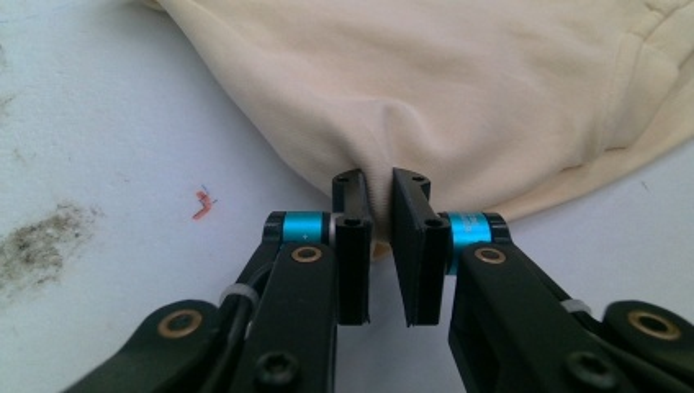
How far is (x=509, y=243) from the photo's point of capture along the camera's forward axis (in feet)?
0.263

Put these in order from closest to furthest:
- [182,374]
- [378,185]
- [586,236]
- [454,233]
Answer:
[182,374] < [454,233] < [378,185] < [586,236]

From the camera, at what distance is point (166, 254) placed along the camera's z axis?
0.388ft

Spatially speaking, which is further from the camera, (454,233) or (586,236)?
(586,236)

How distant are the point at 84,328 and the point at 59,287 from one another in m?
0.017

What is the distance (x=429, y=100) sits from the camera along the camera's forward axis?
13.8 cm

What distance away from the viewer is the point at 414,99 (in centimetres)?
13.8

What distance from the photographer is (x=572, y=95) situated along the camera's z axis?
142mm

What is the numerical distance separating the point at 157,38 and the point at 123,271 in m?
0.120

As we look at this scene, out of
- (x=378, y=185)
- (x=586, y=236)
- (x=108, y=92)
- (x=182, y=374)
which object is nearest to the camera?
(x=182, y=374)

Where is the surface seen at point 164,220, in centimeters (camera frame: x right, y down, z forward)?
(-6.4, 0.8, 12.4)

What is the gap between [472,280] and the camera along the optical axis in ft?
0.218

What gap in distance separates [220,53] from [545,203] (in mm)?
130

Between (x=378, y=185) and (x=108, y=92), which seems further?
(x=108, y=92)

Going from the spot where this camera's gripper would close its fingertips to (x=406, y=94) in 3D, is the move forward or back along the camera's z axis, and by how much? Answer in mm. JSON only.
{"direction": "forward", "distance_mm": 29}

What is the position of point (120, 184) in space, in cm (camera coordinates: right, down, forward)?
(-8.4, -0.5, 13.1)

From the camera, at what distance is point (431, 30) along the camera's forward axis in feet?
0.538

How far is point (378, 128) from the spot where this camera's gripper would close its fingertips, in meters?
0.025

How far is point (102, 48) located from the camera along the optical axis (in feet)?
0.557

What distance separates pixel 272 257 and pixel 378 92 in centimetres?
8.8

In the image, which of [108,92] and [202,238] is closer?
[202,238]

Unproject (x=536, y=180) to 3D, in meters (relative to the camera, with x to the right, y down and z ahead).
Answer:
(0.064, -0.005, 0.119)

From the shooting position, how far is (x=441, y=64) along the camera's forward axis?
149mm

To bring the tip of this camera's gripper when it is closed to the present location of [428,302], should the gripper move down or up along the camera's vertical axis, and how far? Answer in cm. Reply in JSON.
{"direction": "down", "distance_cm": 2.2}

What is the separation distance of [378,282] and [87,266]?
9.5 cm

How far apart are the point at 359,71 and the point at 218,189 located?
0.244 ft

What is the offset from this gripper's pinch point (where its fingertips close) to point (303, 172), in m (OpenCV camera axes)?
(-0.024, -0.010, 0.005)
